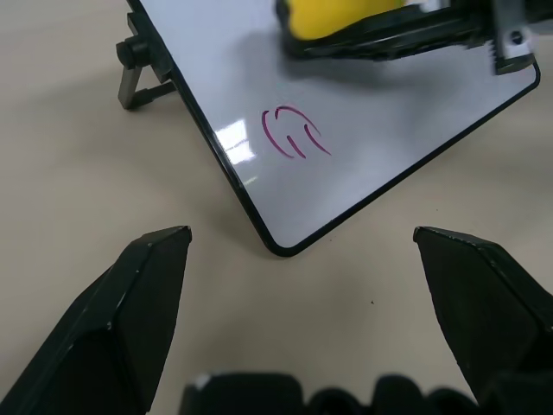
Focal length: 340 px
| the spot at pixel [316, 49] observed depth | 15 centimeters |
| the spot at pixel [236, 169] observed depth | 16 centimeters |
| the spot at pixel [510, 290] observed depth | 6 centimeters |
